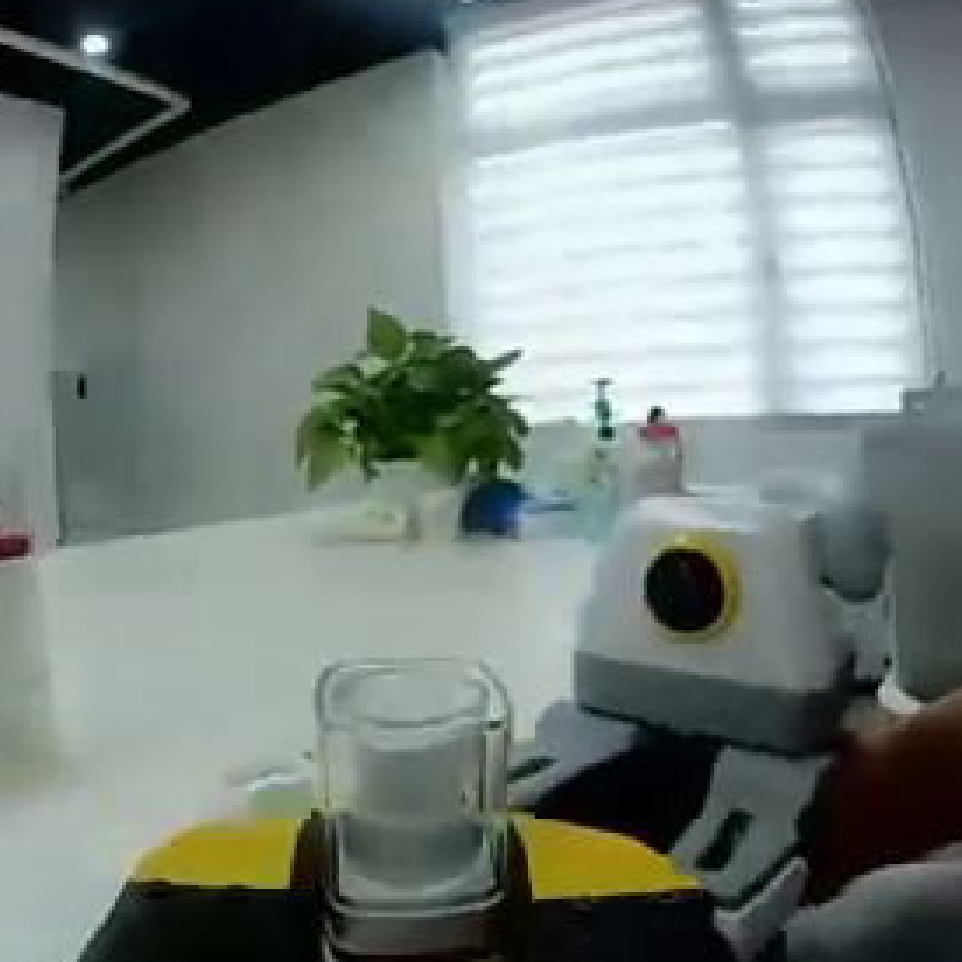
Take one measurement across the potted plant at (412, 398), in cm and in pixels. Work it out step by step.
Real size ≈ 33.9 cm
Opposite edges: (313, 398), (508, 398)
Size in the image = 508 - 313 = 195 px
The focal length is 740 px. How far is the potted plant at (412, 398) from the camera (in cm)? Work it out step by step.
Distance from the camera = focal length × real size / size in the image = 740 × 33.9 / 195 = 128.6 cm
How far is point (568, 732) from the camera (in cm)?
19.5
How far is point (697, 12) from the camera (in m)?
2.21
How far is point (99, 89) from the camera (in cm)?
298.3
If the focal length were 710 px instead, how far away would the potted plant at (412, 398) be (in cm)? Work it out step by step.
Distance from the camera = focal length × real size / size in the image = 710 × 33.9 / 195 = 123.4 cm
